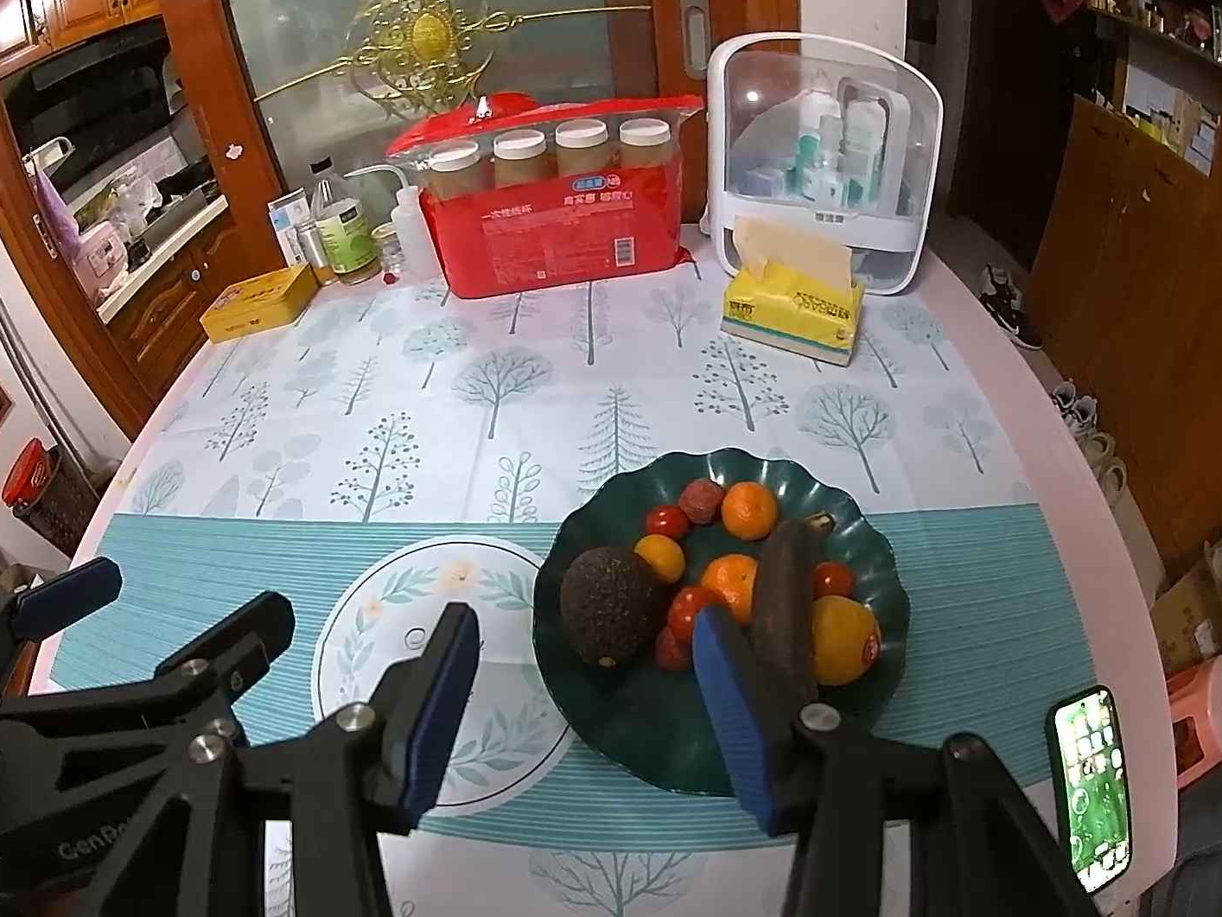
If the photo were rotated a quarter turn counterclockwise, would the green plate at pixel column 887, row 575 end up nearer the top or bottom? top
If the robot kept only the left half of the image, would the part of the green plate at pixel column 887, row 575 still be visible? no
